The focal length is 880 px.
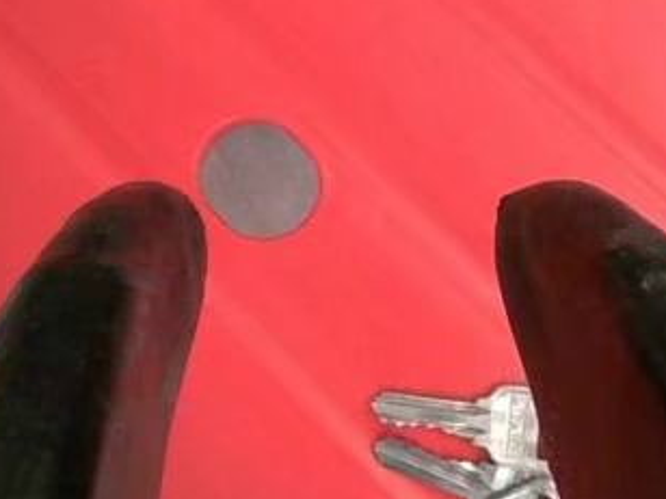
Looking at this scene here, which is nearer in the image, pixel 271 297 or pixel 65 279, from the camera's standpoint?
pixel 65 279

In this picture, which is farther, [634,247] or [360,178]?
[360,178]

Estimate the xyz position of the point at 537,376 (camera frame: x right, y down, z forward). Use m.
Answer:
(0.021, 0.013, 0.094)

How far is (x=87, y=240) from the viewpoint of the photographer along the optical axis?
78 millimetres

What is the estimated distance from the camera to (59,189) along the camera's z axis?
0.757 ft

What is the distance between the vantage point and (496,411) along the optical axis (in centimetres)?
21.8

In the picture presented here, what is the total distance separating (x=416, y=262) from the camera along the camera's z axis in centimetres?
22.4

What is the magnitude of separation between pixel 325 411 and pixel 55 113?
10.7 centimetres

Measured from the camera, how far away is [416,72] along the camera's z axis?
0.752ft

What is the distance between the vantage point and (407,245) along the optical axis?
22.4 cm

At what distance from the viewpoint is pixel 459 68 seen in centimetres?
22.9

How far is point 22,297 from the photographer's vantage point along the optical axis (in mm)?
70

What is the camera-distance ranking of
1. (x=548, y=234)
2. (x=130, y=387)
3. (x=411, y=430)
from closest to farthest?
1. (x=130, y=387)
2. (x=548, y=234)
3. (x=411, y=430)

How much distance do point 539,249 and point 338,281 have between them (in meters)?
0.136

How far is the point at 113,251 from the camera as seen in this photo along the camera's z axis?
7.6 cm

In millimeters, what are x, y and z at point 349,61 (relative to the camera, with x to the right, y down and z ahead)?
(4, -51, 230)

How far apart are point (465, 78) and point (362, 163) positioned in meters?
0.036

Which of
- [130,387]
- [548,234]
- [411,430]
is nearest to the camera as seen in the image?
[130,387]

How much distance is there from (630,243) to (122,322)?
0.143 feet

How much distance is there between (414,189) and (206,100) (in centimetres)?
6.0

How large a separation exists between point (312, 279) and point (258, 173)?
0.032 meters

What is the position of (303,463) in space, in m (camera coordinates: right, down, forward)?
(-0.007, 0.052, 0.220)

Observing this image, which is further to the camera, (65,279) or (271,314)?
(271,314)
